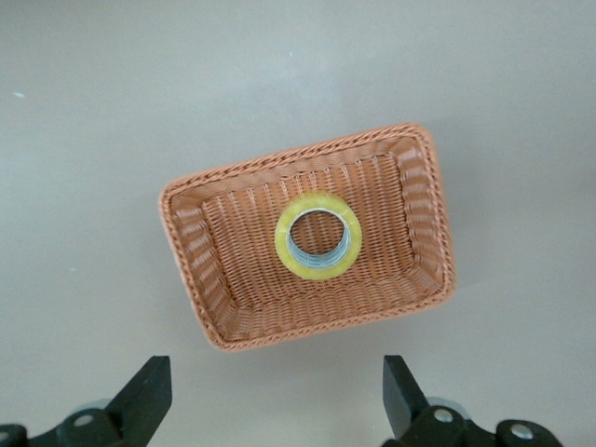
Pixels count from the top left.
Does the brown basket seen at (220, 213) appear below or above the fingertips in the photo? Above.
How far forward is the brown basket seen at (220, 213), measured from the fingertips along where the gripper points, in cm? 35 centimeters.
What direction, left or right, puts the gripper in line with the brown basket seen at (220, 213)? Left.
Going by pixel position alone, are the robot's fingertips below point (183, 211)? Yes.
